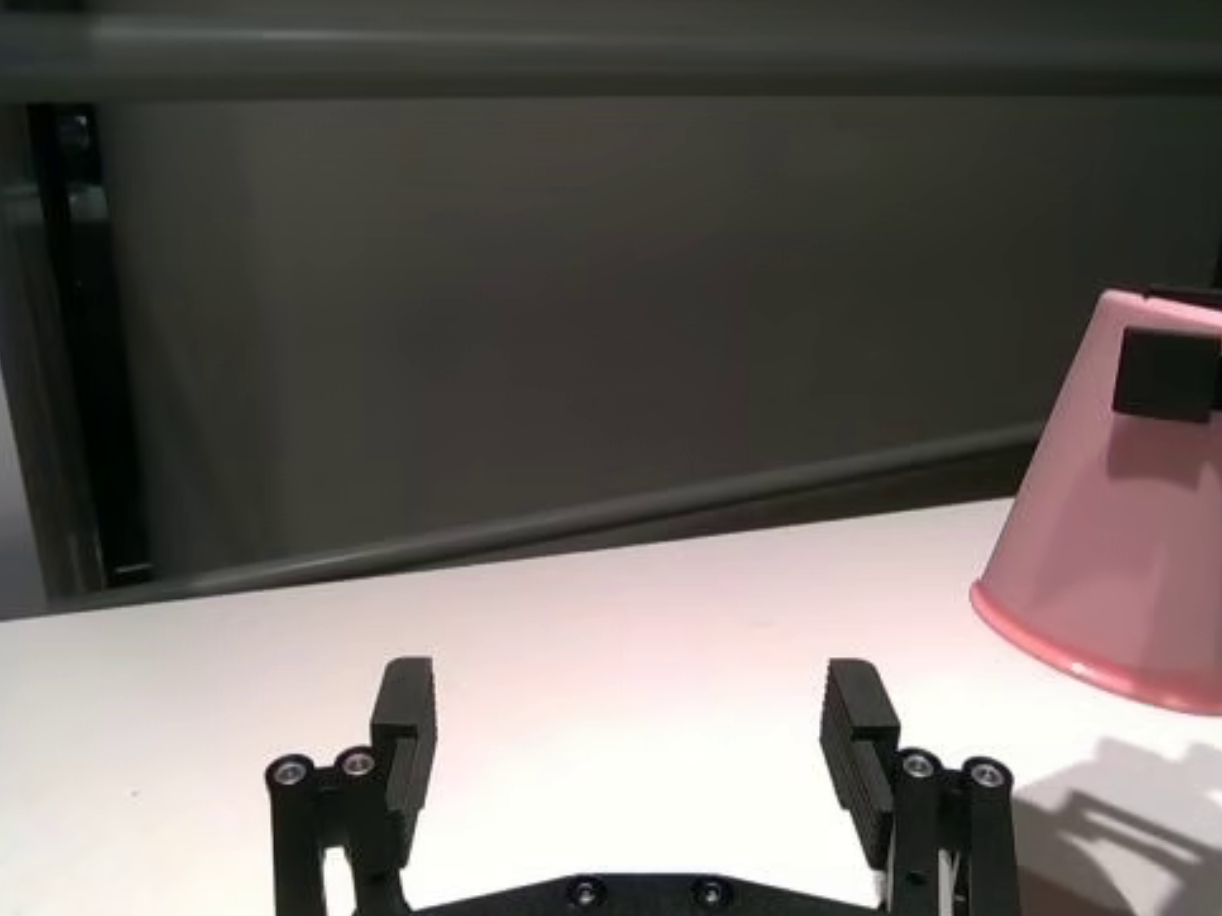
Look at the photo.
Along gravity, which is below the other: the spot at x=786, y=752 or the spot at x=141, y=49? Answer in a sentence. The spot at x=786, y=752 is lower.
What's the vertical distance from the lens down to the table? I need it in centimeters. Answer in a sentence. The camera is at 22.1 cm.
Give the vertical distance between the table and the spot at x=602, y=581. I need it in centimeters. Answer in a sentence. It's 0.0 cm up.
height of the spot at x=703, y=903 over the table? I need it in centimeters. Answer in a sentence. It's 13.6 cm up.
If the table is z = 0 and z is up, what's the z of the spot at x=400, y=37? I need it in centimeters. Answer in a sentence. It's 23.7 cm up.
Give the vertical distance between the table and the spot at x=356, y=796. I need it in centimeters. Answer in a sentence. Its height is 12.4 cm.
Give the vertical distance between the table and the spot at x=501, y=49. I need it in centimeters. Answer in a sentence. It's 23.1 cm up.
